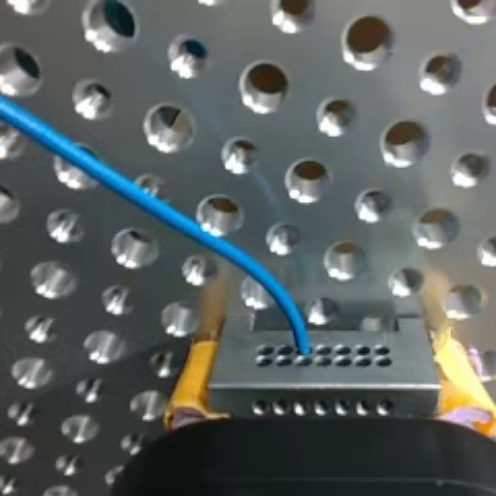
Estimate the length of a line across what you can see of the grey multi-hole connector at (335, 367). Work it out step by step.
Physical size ≈ 4.1 cm
Opposite edges: (213, 367), (435, 367)
Apparent size = 435 - 213 = 222 px
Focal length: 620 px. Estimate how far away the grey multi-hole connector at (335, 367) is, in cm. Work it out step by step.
Depth = focal length × physical size / apparent size = 620 × 4.1 / 222 = 11.5 cm
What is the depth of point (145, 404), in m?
0.157
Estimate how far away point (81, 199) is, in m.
0.125
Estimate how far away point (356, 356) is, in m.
0.119
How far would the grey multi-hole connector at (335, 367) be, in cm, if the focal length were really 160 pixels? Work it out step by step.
Depth = focal length × physical size / apparent size = 160 × 4.1 / 222 = 3.0 cm
